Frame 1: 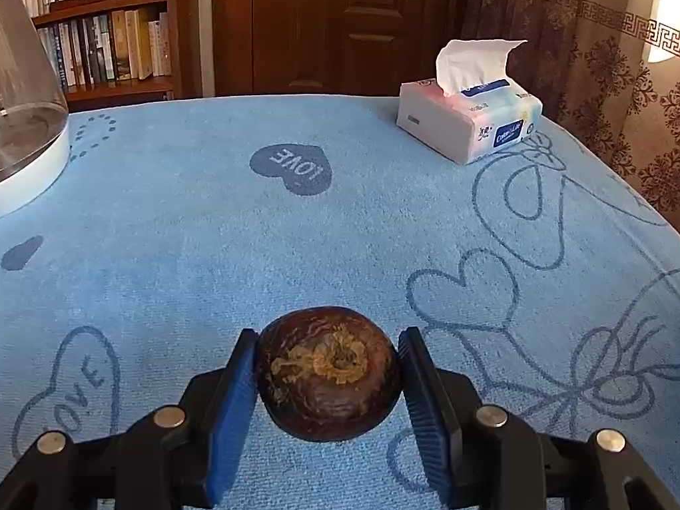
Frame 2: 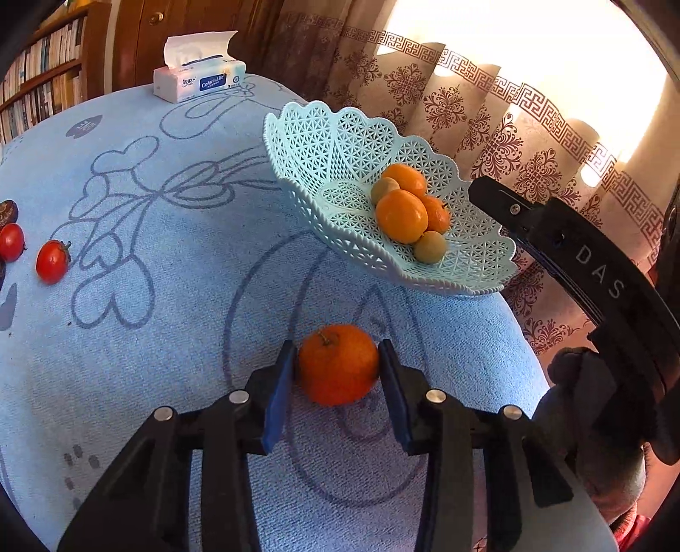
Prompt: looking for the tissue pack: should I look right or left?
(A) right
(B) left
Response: B

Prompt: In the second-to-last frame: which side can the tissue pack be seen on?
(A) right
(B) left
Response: A

